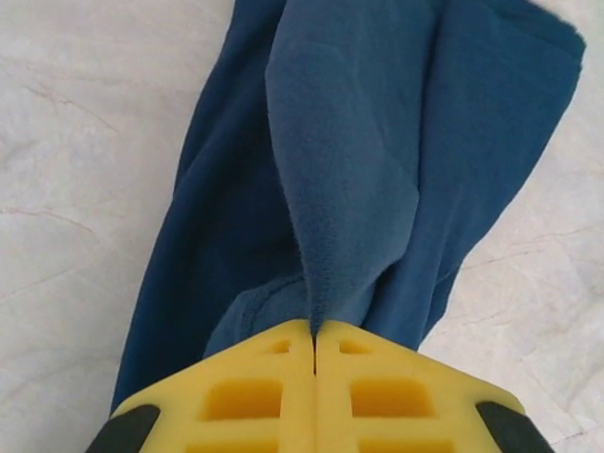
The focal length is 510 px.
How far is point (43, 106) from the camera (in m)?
0.263
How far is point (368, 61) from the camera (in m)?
0.263
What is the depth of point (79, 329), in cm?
25.6
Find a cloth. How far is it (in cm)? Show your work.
Pixel: (386, 97)
Endpoints: (189, 127), (489, 227)
Size in the image = √((489 - 189)² + (227 - 127)²) = 316 px
Actual size ≈ 17.9 cm
Depth = focal length × actual size / size in the image = 510 × 17.9 / 316 = 28.9 cm
